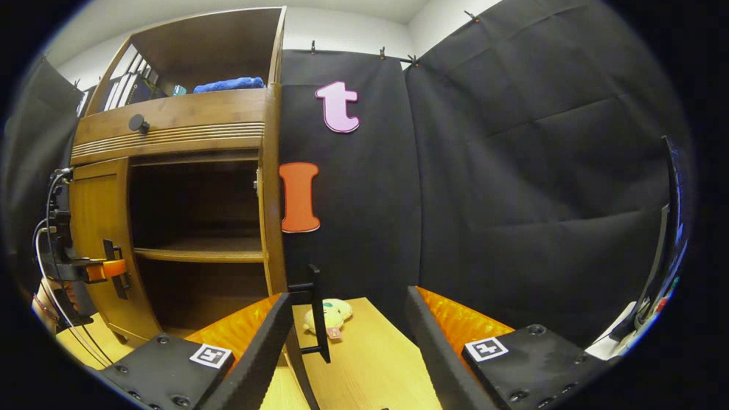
sensor-to-point at <350, 371> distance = 19.4in
the point at <251, 358> camera depth = 2.7in
3D distance between the point at <350, 371> and the point at <189, 42> = 53.4in
